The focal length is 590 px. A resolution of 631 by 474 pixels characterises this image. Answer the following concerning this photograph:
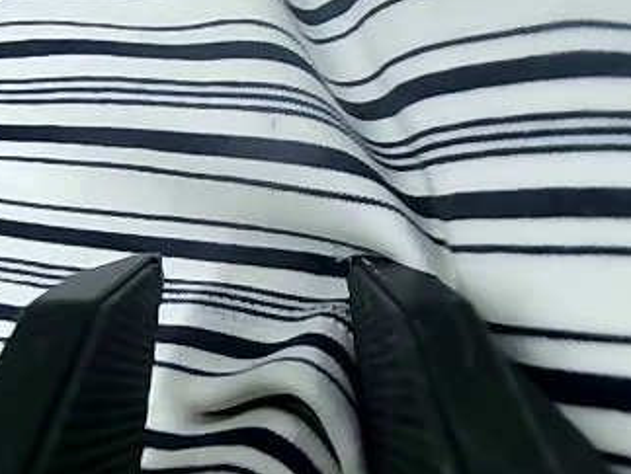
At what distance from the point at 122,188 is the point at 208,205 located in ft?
0.074

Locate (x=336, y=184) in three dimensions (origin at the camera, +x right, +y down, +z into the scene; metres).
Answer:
(0.004, -0.009, 0.105)

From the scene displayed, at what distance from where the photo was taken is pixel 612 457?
7.7cm

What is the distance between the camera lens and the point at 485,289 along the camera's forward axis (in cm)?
9.3

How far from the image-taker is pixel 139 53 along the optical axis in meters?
0.131

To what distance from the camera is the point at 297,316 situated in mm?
102

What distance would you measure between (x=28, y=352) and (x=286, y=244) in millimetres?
51

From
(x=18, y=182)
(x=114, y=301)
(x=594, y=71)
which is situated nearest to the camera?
(x=114, y=301)

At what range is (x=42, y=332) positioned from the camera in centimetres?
6.6

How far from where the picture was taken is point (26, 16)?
14.8 cm

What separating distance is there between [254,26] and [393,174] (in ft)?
0.161

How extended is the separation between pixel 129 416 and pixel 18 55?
108mm

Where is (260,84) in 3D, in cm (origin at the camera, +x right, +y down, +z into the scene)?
(-1.1, -3.0, 11.7)

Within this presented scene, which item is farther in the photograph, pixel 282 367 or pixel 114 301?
pixel 282 367

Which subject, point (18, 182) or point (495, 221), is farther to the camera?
point (18, 182)

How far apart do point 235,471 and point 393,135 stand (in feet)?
0.208

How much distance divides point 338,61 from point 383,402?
0.071 metres

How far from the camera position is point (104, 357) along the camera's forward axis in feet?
0.224

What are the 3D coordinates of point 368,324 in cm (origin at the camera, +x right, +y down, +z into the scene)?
(0.7, 1.2, 8.2)

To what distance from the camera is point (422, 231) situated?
3.90 inches

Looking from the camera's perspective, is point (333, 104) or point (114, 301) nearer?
point (114, 301)

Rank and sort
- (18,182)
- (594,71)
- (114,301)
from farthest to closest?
1. (18,182)
2. (594,71)
3. (114,301)

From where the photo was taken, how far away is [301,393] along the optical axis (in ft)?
0.306
